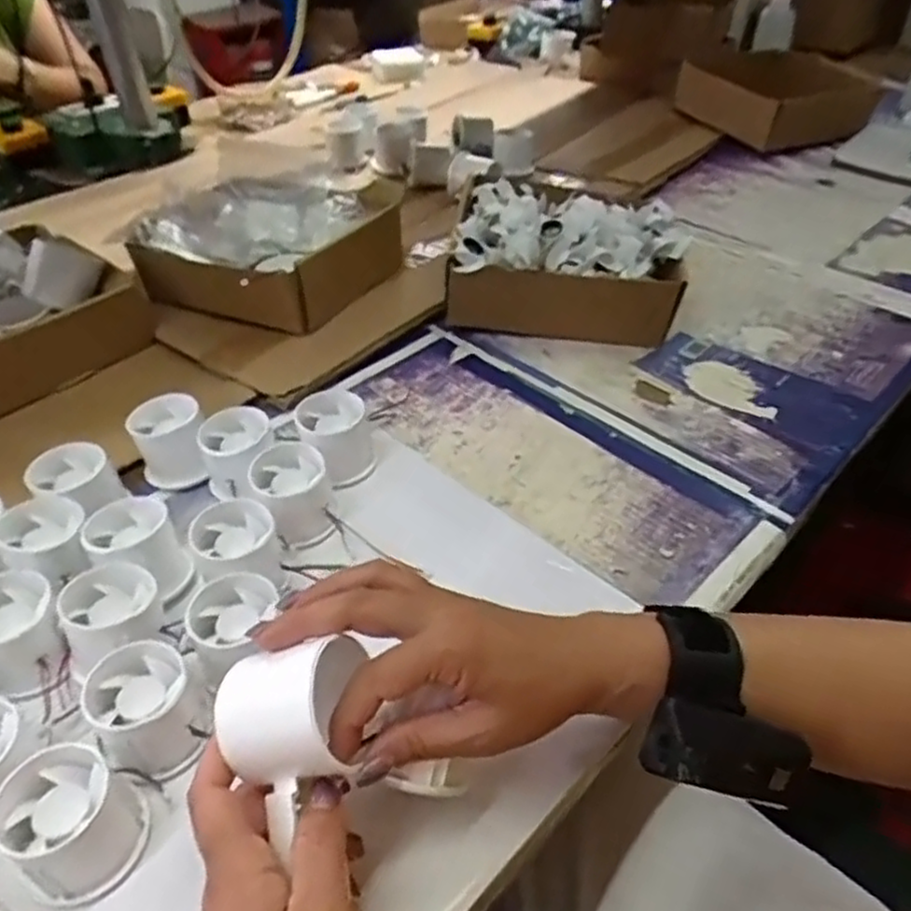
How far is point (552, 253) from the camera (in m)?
0.66
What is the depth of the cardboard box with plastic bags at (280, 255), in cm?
73.3
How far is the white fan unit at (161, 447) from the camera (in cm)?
53.8
